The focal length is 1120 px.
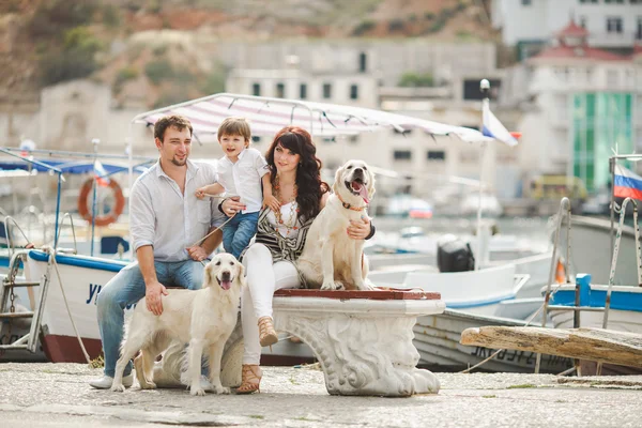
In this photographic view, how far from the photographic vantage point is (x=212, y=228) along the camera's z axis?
25.3ft

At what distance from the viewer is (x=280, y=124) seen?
12.9 m

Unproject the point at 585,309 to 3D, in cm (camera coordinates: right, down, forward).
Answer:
(267, 96, 1125)

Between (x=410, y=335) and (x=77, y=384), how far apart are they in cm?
237

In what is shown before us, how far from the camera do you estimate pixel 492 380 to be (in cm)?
876

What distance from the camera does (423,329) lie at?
515 inches

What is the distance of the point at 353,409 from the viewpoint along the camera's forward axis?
6398 millimetres

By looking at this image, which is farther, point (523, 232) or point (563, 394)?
point (523, 232)

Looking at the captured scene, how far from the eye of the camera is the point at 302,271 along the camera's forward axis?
7469 millimetres

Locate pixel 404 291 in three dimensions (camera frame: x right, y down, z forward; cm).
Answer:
(53, 49, 711)

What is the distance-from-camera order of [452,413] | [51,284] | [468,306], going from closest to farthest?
[452,413]
[51,284]
[468,306]

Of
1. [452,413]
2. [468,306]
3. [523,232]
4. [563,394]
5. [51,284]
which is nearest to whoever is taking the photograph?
[452,413]

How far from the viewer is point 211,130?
40.9ft

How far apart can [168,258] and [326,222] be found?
1.13m

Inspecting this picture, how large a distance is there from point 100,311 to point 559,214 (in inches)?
235

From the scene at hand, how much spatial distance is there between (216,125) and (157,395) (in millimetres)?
5799

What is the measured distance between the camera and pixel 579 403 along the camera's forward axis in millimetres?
6656

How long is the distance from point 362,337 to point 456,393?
2.88ft

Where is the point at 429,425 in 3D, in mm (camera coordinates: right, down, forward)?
(566, 1101, 5820)

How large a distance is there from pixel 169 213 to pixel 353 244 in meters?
1.26

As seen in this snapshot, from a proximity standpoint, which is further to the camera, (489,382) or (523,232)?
(523,232)

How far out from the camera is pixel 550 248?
76.5 ft
